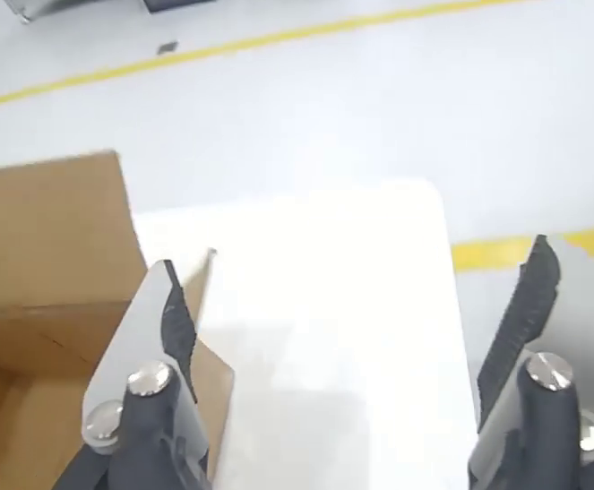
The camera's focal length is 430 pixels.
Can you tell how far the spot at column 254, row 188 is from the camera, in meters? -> Looks like 1.606 meters.
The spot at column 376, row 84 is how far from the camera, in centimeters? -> The camera is 179.0 centimeters from the spot at column 376, row 84.
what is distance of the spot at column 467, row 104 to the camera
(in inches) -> That's 61.7 inches.
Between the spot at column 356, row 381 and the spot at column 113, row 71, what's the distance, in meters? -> Somewhere around 2.538 meters.
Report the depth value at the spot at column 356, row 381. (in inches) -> Depth: 17.2 inches.
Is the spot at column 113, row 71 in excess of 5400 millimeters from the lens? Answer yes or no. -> no
